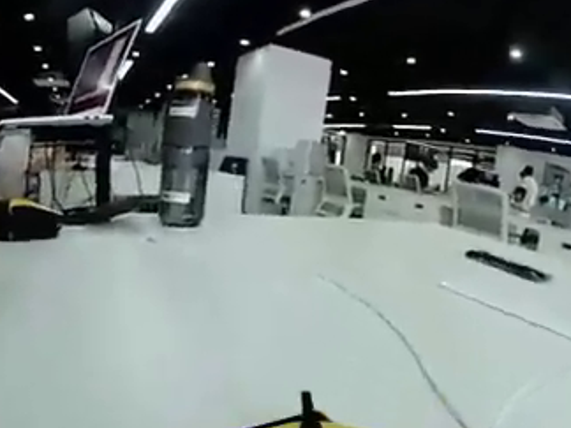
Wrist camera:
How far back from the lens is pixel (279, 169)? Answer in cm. 444.8
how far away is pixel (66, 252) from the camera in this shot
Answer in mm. 346
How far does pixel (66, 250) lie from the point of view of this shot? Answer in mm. 350
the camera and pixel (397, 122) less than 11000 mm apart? Yep
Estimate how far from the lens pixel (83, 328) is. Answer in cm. 19.7
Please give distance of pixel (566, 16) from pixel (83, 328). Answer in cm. 398.7
